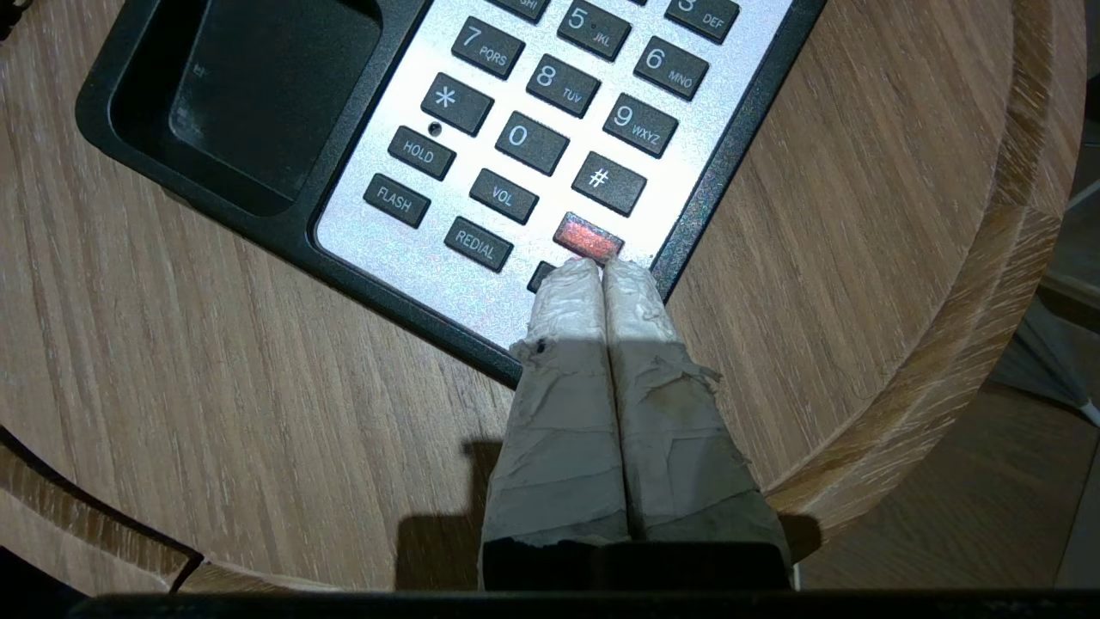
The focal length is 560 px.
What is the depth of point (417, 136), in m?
0.128
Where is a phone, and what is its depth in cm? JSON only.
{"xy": [257, 130], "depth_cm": 14.0}
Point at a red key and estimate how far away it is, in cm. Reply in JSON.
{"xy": [589, 236], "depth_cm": 12.7}
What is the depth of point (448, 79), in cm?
12.8
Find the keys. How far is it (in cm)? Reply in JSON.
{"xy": [551, 130], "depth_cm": 12.7}
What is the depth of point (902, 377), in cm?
15.4
